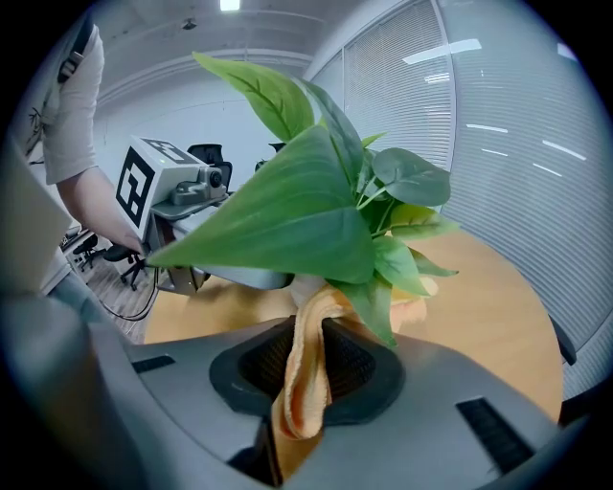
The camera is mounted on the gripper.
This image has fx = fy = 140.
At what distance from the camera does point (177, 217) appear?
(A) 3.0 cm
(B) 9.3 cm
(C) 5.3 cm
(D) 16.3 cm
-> B
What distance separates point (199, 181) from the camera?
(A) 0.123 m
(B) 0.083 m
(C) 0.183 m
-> A
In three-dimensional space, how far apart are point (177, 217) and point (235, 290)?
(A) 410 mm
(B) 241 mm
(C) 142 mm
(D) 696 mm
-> C
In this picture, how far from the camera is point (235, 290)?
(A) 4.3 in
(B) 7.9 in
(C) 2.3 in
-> B
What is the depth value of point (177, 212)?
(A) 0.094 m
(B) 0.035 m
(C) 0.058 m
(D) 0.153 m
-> A
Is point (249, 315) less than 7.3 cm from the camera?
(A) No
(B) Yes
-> A
